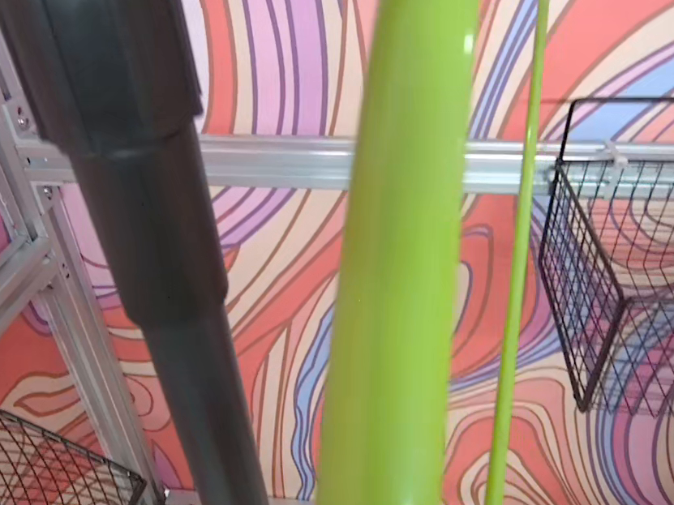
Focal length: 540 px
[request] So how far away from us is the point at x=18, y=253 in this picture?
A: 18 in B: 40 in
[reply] A: 18 in
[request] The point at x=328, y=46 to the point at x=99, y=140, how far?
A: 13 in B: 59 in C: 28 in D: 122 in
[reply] A: 13 in
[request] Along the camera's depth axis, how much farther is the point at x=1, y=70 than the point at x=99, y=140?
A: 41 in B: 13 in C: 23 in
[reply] B: 13 in
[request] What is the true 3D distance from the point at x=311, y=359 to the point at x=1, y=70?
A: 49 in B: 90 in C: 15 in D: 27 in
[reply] C: 15 in
